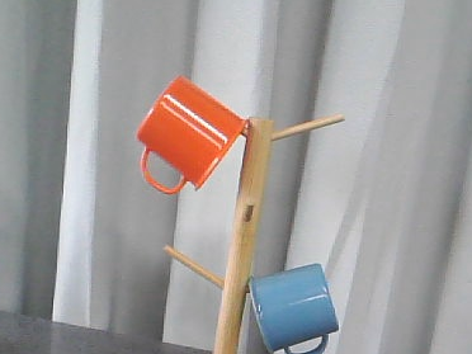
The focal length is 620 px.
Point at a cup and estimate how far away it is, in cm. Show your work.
Position in the image: (293, 308)
Endpoints: (259, 324), (332, 305)
Size in pixels = sqrt((332 - 259)^2 + (324 - 305)^2) = 75 px
True size ≈ 6.6 cm
Depth = focal length * true size / size in pixels = 620 * 6.6 / 75 = 54.6 cm
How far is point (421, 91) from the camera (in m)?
0.641
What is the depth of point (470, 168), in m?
0.662
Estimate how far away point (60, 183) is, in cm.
74.2
